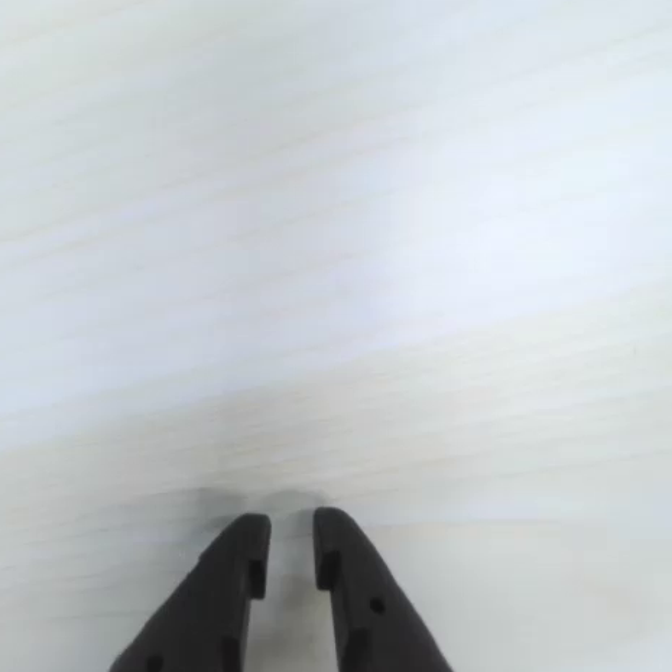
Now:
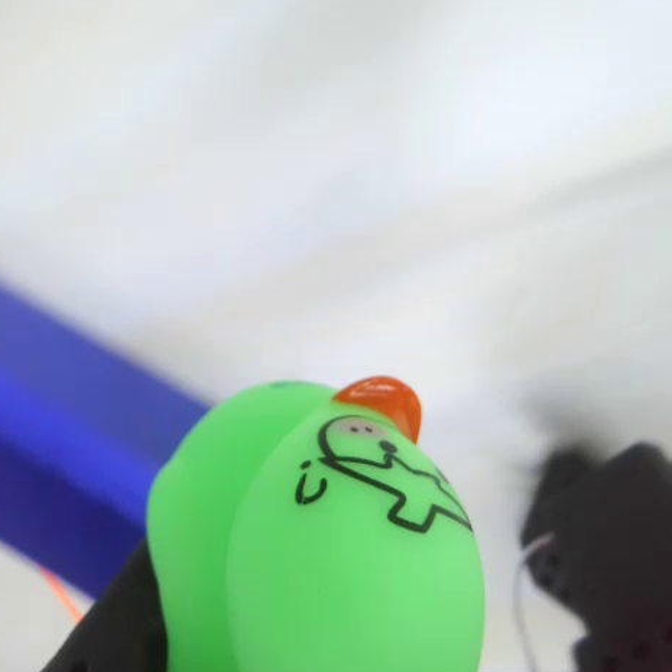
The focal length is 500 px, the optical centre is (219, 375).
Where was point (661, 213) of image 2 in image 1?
[444, 421]
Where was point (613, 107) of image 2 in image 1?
[382, 260]
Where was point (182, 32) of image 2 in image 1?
out of view
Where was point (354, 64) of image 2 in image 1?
[43, 133]
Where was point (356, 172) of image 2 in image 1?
[33, 284]
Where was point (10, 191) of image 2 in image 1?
out of view
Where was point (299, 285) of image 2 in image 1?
out of view
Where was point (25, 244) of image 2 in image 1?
out of view
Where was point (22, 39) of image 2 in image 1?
out of view
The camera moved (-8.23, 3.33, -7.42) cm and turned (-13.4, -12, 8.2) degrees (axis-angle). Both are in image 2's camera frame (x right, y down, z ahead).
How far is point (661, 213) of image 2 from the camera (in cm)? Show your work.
Same point in image 1: (444, 421)
Lens distortion: small
Corrected for the turn = (444, 421) rotated by (13.4, 12, -8.2) degrees = (586, 256)
Shift in x = 586 - 661 = -75 px
Pixels from centre = 586 - 219 = 367 px
Depth = (focal length · move right - pixels from centre · move ahead) / shift = (500 · (-8.23) - 367 · (-7.42)) / (-75) = (-4115 - (-2723.14)) / (-75) = -1391.86 / (-75) = 18.6 cm
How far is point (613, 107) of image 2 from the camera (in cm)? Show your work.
Same point in image 1: (382, 260)
Lens distortion: small
Corrected for the turn = (382, 260) rotated by (13.4, 12, -8.2) degrees = (500, 72)
Shift in x = 500 - 613 = -113 px
Pixels from centre = 500 - 219 = 281 px
Depth = (focal length · move right - pixels from centre · move ahead) / shift = (500 · (-8.23) - 281 · (-7.42)) / (-113) = (-4115 - (-2085.02)) / (-113) = -2029.98 / (-113) = 18.0 cm
